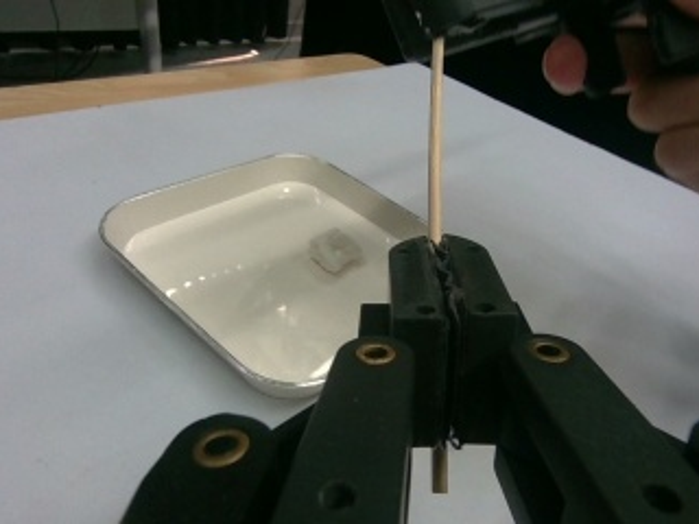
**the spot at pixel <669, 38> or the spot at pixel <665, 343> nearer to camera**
The spot at pixel <669, 38> is closest.

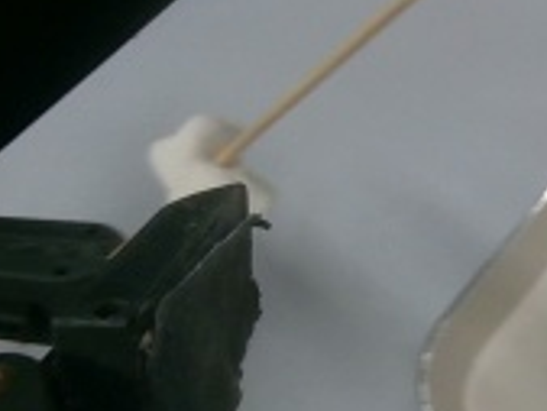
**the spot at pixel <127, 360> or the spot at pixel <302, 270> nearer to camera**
The spot at pixel <127, 360> is closest.

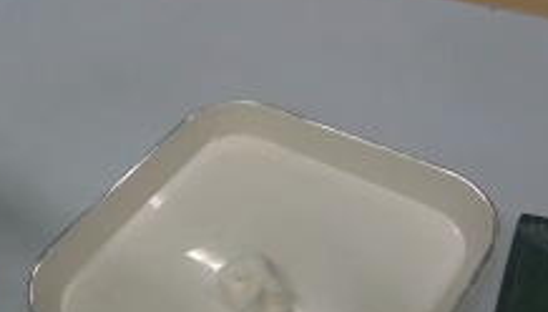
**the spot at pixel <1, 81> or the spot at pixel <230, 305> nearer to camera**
The spot at pixel <230, 305> is closest.

